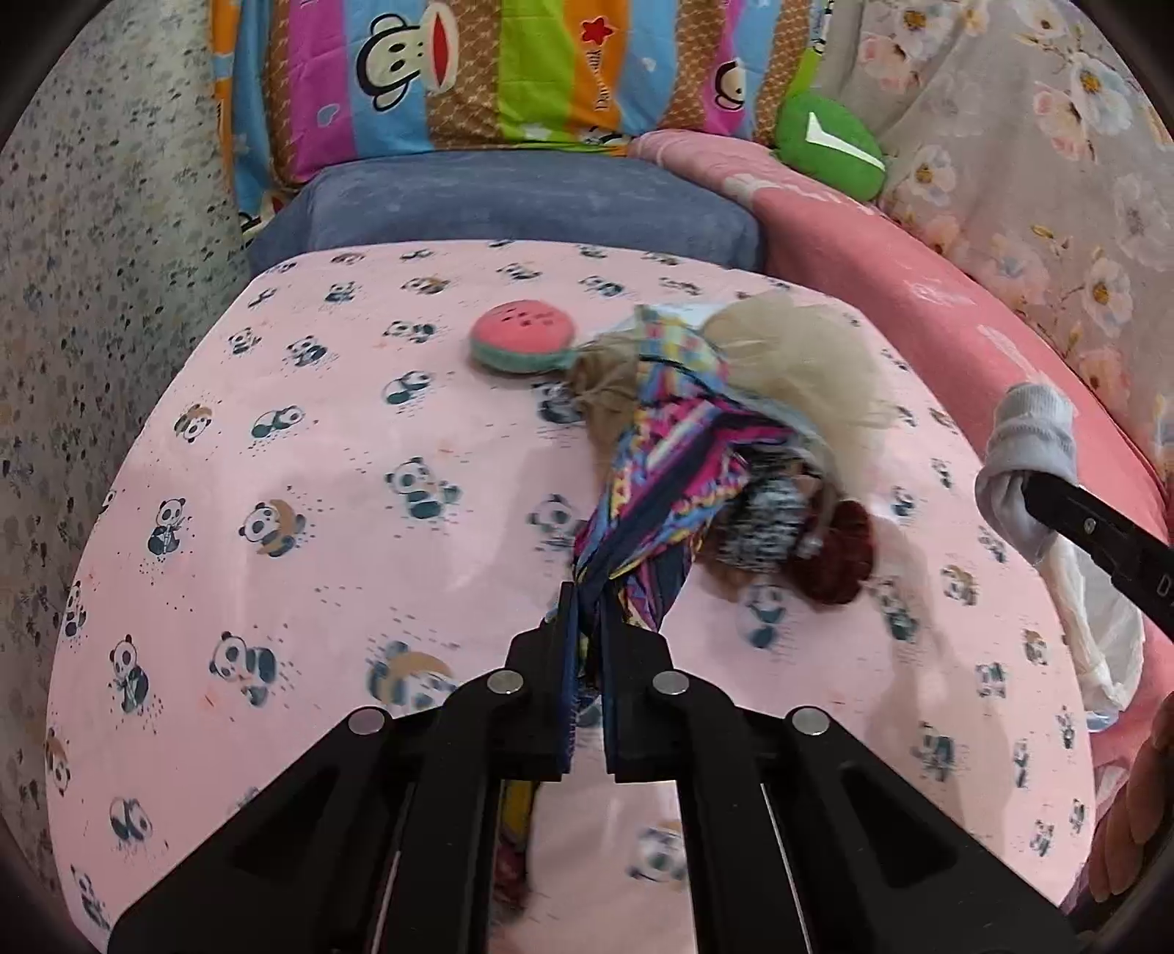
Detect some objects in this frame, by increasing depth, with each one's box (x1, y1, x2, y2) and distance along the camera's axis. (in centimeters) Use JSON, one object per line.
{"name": "brown scrunchie", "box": [784, 500, 875, 605], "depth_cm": 17.8}
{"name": "beige tulle fabric", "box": [569, 293, 892, 495], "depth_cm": 20.6}
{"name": "watermelon plush toy", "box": [470, 299, 575, 374], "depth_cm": 23.0}
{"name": "pink sofa cover", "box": [629, 131, 1174, 767], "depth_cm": 41.1}
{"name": "blue cushion", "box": [249, 150, 762, 274], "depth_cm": 53.4}
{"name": "green round pillow", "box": [774, 92, 886, 203], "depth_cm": 85.1}

